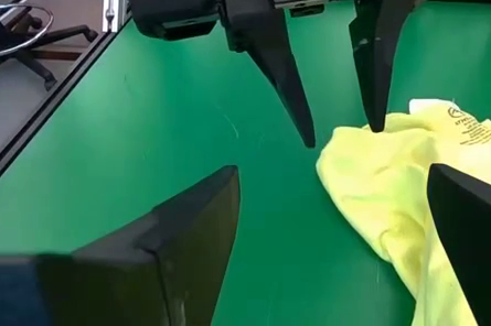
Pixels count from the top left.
Going 20 cm along the direction the fingers point: short of the cloth at <372, 164> still? Answer yes or no.
Answer: No
how much to nudge the hand left or right for the cloth at <372, 164>
Answer: 4.2 cm right
